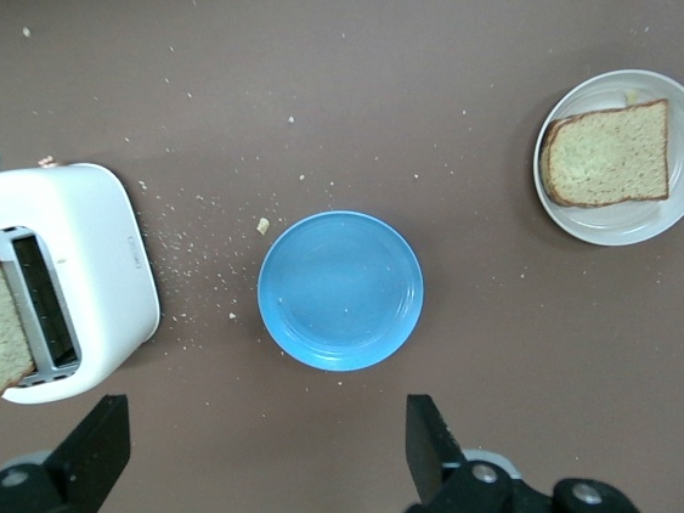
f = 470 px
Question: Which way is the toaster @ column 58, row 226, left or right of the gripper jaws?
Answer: Left

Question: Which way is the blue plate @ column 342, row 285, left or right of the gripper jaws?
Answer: Right

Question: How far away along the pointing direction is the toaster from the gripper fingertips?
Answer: About 261 millimeters

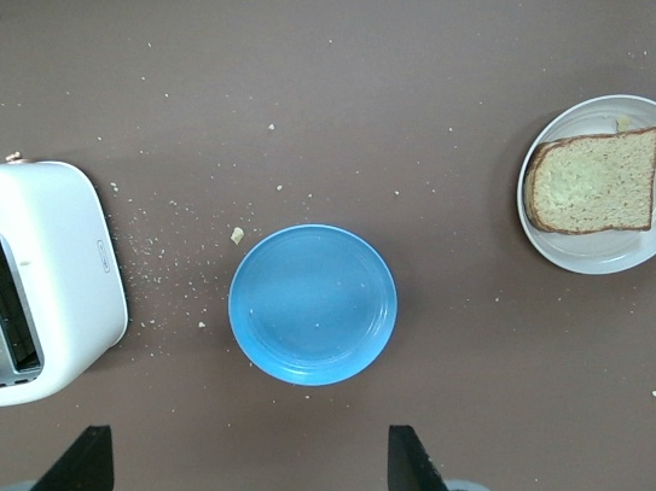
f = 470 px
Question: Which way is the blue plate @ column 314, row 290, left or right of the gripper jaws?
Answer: Right

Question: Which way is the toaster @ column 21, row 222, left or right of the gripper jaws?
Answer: Left

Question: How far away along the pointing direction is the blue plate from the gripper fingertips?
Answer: About 399 millimeters

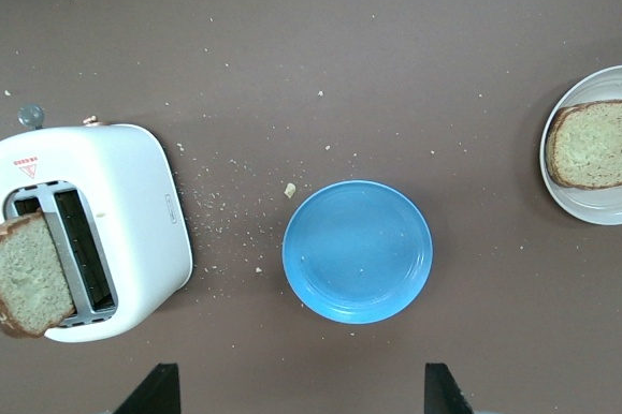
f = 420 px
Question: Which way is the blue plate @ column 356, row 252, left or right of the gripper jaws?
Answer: Right

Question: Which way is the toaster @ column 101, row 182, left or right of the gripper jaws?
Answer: Left

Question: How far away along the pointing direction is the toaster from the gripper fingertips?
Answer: About 243 millimeters

